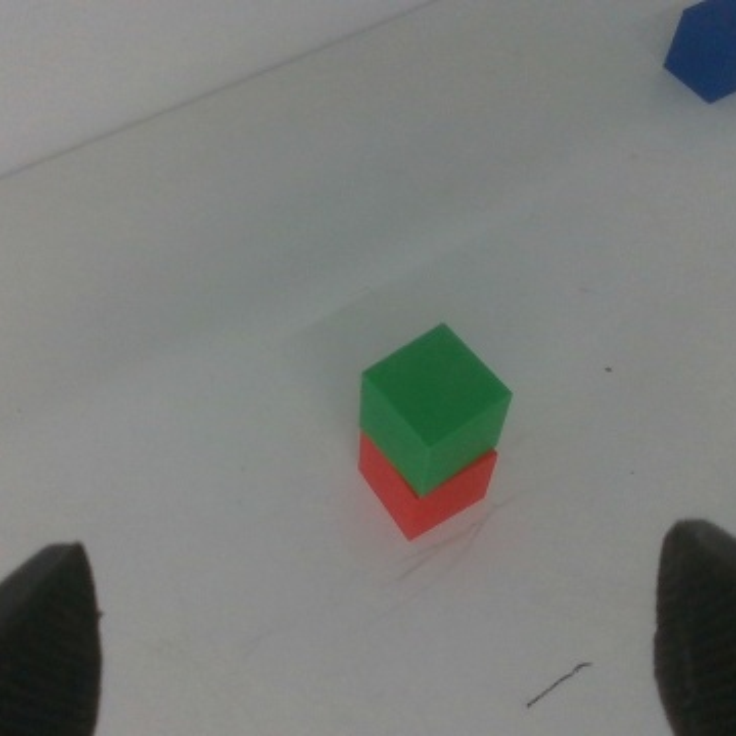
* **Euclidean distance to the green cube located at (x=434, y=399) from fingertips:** 295 millimetres.
